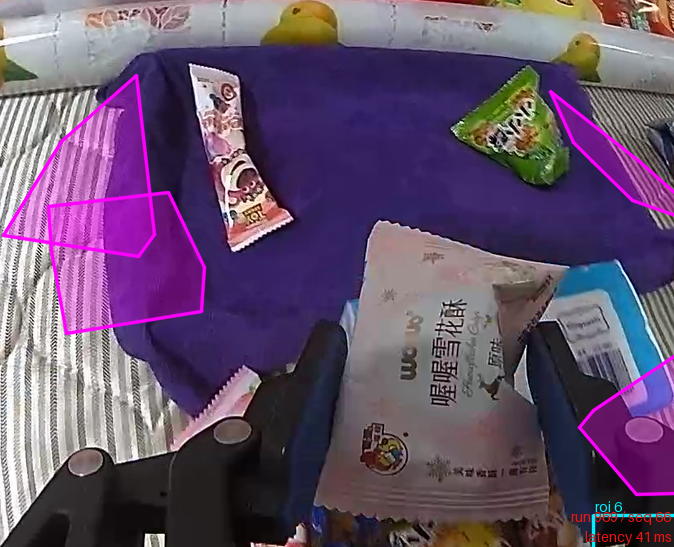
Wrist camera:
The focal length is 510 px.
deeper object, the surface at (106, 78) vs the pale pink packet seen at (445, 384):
The surface at (106, 78)
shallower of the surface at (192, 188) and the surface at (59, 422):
The surface at (59, 422)
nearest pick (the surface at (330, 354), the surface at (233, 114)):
The surface at (330, 354)
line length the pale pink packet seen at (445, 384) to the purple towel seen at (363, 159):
24 cm
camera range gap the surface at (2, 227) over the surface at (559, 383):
19 cm
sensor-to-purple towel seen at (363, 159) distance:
34 cm
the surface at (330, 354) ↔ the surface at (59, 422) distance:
20 cm
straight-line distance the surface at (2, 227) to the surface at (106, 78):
13 cm
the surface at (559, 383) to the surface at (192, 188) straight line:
26 cm
